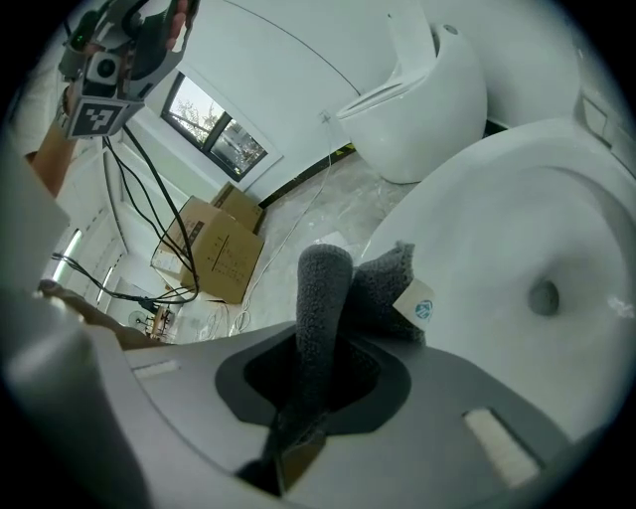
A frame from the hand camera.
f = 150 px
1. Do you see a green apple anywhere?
No
2. Find a grey cloth and give the pixel.
[324, 283]
3. I want to know how far the spot at pixel [249, 212] is from the spot at pixel [293, 338]. Round it. Spell it out.
One hundred sixty-six centimetres
